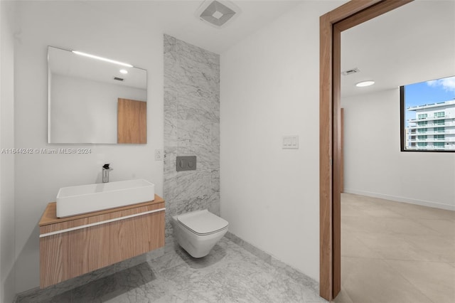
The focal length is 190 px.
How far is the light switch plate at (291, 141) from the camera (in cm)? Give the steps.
Opposite edges: (282, 142), (298, 142)
Physical size ≈ 15.0 cm
Size in the image = 298 - 282 = 16 px
Depth = focal length · physical size / size in the image = 190 · 15.0 / 16 = 178.1 cm
